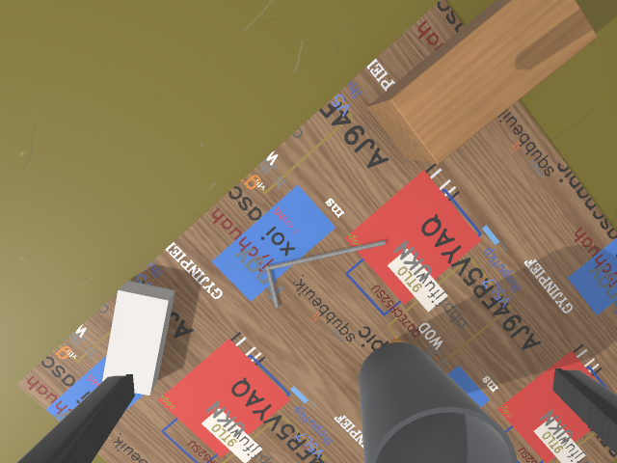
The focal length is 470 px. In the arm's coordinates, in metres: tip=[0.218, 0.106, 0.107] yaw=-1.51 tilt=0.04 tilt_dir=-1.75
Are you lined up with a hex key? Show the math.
Hex key: pixel (310, 258)
Going straight down, the gripper lands at: (306, 229)
Error right in the image ≈ 0.003 m
Error up in the image ≈ -0.020 m
Image right, in the arm's axes = (cos(yaw), sin(yaw)) = (cos(-1.51), sin(-1.51)) = (0.061, -0.998)
Image up, in the arm's axes = (-sin(yaw), cos(yaw)) = (0.998, 0.061)
Move = error right × image right + error up × image up = 0.003 × (0.061, -0.998) + (-0.020) × (0.998, 0.061) = (-0.020, -0.004) m
Goal = tip + move = (0.218, 0.106) + (-0.020, -0.004) = (0.198, 0.102) m
Length of the move = √((-0.020)² + (-0.004)²) = 0.02040 m
Lined up (within 0.02 m)? 0.02040 ≥ 0.02, so no
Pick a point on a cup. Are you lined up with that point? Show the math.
Cup: pixel (414, 394)
Going straight down, the gripper lands at: (306, 229)
Error right in the image ≈ 0.053 m
Error up in the image ≈ -0.076 m
Image right, in the arm's axes = (cos(yaw), sin(yaw)) = (cos(-1.51), sin(-1.51)) = (0.061, -0.998)
Image up, in the arm's axes = (-sin(yaw), cos(yaw)) = (0.998, 0.061)
Move = error right × image right + error up × image up = 0.053 × (0.061, -0.998) + (-0.076) × (0.998, 0.061) = (-0.073, -0.058) m
Goal = tip + move = (0.218, 0.106) + (-0.073, -0.058) = (0.145, 0.048) m
Length of the move = √((-0.073)² + (-0.058)²) = 0.093 m
Lined up (within 0.02 m)? 0.093 ≥ 0.02, so no
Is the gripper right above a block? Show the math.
Block: pixel (480, 74)
Going straight down, the gripper lands at: (306, 229)
Error right in the image ≈ 0.085 m
Error up in the image ≈ 0.091 m
Image right, in the arm's axes = (cos(yaw), sin(yaw)) = (cos(-1.51), sin(-1.51)) = (0.061, -0.998)
Image up, in the arm's axes = (-sin(yaw), cos(yaw)) = (0.998, 0.061)
Move = error right × image right + error up × image up = 0.085 × (0.061, -0.998) + 0.091 × (0.998, 0.061) = (0.096, -0.079) m
Goal = tip + move = (0.218, 0.106) + (0.096, -0.079) = (0.314, 0.027) m
Length of the move = √(0.096² + (-0.079)²) = 0.124 m
Lined up (within 0.02 m)? 0.124 ≥ 0.02, so no
